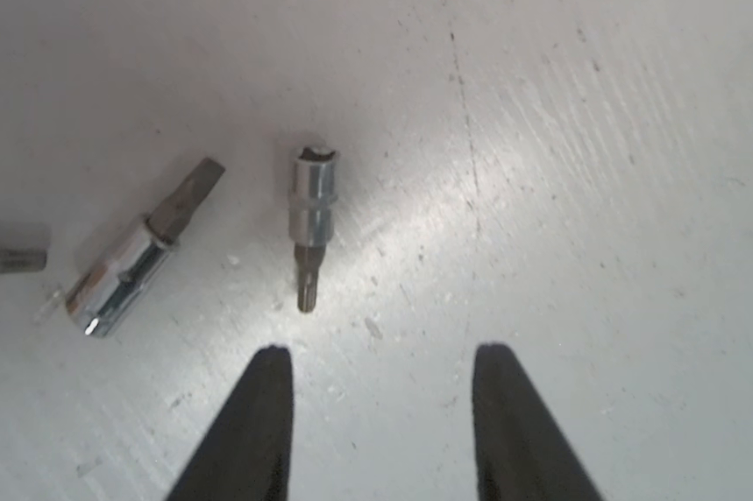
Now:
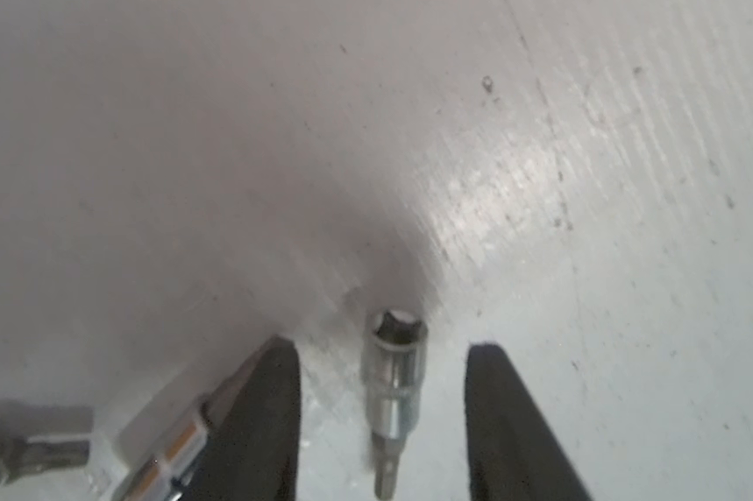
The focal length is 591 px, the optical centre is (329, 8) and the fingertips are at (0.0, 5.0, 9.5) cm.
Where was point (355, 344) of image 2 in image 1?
[279, 175]
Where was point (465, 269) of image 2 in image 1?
[372, 114]
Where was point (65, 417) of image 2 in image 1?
[25, 231]
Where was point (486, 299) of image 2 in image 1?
[392, 142]
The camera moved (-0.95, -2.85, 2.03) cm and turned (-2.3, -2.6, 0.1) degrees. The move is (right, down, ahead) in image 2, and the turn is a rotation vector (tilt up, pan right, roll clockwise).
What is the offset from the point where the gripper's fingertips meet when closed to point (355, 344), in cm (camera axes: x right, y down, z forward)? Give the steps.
Match in image 1: (279, 175)
Lens distortion: small
Without the rotation = (279, 175) rotated by (2.3, 2.6, -0.1) degrees = (307, 149)
Shift in y = 149 - 344 = -195 px
Pixels from centre = 149 - 8 = 141 px
Depth = (focal length · move down - pixels from centre · move ahead) / shift = (591 · (-2.85) - 141 · 2.03) / (-195) = (-1684.35 - 286.23) / (-195) = -1970.58 / (-195) = 10.1 cm
Right of the camera ≈ 0.4 cm
Down from the camera ≈ 5.4 cm
Offset = (right, down, depth) - fingertips = (0.4, 5.4, 10.1) - (0.0, 5.0, 9.5) = (0.4, 0.4, 0.6) cm
Between the fingers? yes
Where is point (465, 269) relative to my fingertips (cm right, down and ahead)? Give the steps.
Match in image 1: (372, 114)
Lens distortion: small
Without the rotation = (372, 114) rotated by (2.3, 2.6, -0.1) degrees = (399, 90)
Shift in y = 90 - 269 = -179 px
Pixels from centre = 90 - 8 = 82 px
Depth = (focal length · move down - pixels from centre · move ahead) / shift = (591 · (-2.85) - 82 · 2.03) / (-179) = (-1684.35 - 166.46) / (-179) = -1850.81 / (-179) = 10.3 cm
Right of the camera ≈ 2.3 cm
Down from the camera ≈ 4.2 cm
Offset = (right, down, depth) - fingertips = (2.3, 4.2, 10.3) - (0.0, 5.0, 9.5) = (2.3, -0.8, 0.8) cm
Between the fingers? maybe
